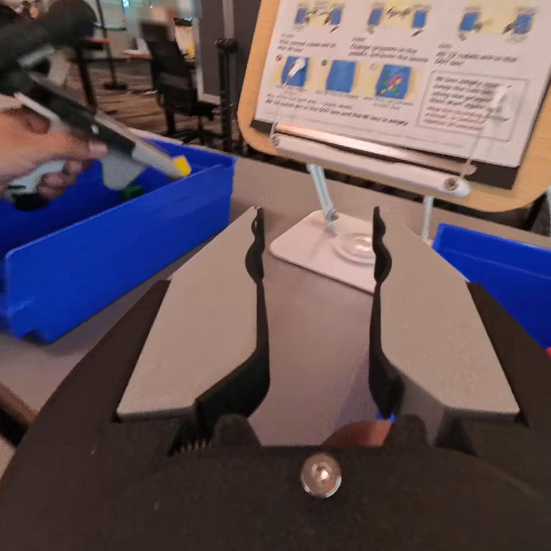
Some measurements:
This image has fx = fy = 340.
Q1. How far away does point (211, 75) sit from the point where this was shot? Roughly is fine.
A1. 0.88m

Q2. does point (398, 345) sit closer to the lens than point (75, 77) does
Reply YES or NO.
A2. YES

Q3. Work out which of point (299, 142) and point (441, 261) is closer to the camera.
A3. point (441, 261)

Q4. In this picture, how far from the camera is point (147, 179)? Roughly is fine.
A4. 0.55m

